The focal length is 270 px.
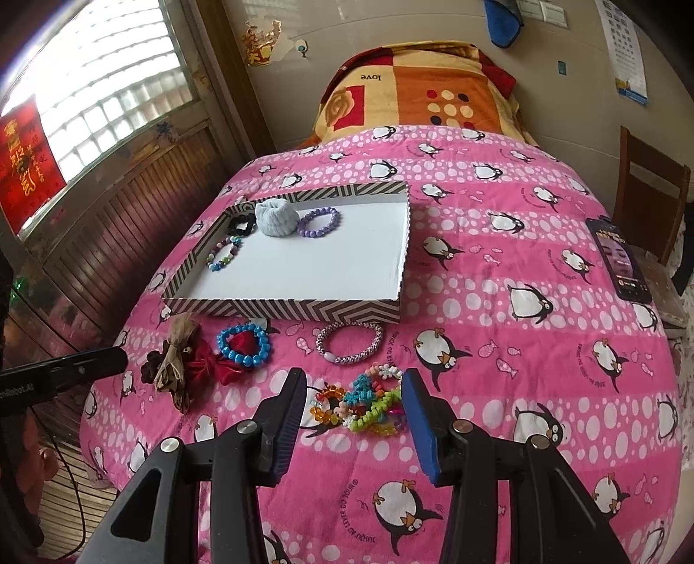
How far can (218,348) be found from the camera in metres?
0.281

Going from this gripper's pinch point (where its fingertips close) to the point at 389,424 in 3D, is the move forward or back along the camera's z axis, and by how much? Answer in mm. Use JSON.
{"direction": "forward", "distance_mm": 63}

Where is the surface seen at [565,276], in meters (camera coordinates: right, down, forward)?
(0.258, -0.037, 0.241)

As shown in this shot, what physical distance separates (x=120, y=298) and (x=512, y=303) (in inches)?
28.70

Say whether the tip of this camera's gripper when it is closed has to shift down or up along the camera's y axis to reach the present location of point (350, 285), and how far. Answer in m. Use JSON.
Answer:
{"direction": "up", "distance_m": 0.061}

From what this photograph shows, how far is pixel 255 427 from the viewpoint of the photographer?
0.250ft

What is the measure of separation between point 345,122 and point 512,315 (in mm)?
586

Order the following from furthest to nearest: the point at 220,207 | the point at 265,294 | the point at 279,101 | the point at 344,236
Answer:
the point at 279,101 → the point at 220,207 → the point at 344,236 → the point at 265,294

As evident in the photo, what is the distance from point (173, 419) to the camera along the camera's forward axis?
0.762ft

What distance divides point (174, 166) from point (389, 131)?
22.11 inches

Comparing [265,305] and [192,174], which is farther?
[192,174]

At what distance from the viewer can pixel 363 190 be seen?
376 mm

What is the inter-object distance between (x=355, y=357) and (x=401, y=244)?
159 millimetres

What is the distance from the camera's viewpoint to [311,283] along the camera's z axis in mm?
311

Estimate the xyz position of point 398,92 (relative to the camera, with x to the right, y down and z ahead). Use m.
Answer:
(0.122, -0.536, 0.499)

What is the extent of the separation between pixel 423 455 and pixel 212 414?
0.766 feet

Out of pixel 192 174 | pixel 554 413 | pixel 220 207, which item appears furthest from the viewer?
pixel 192 174

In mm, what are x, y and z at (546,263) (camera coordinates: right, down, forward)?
(239, -53, 257)

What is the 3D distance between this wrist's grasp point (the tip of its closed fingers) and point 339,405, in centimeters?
10.1

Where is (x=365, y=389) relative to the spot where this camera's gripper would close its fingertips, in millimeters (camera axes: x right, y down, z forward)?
(11, 28, 75)

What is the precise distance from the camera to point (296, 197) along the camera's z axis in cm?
40.7

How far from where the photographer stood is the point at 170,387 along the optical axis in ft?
0.717

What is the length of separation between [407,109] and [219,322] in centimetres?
60.1

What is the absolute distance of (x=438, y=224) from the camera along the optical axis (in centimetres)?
33.4

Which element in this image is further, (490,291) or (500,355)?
(490,291)

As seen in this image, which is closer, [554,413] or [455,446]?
[455,446]

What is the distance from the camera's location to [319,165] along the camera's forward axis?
50.6 cm
